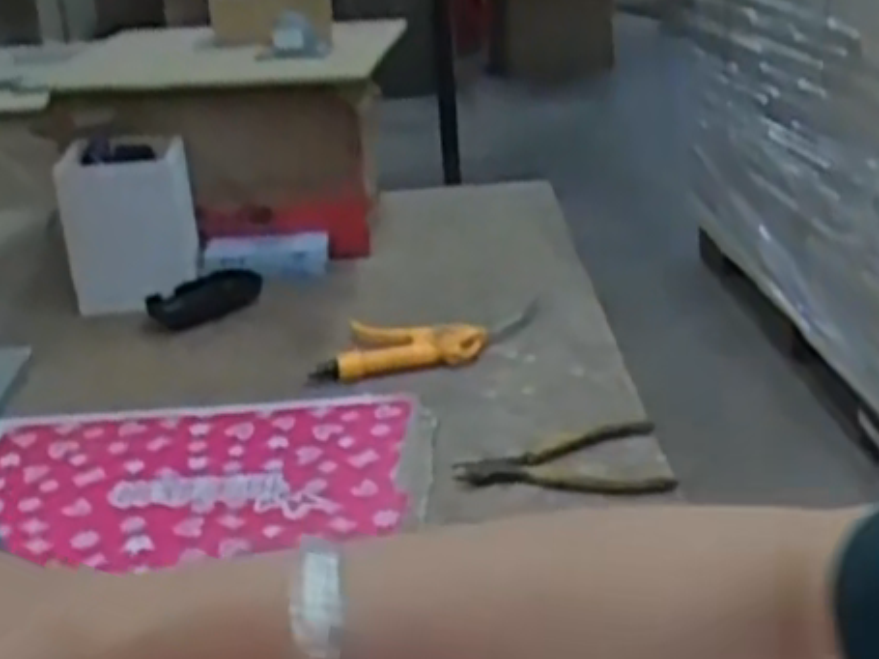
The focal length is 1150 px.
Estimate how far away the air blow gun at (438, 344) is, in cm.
102.6
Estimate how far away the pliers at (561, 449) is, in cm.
83.7
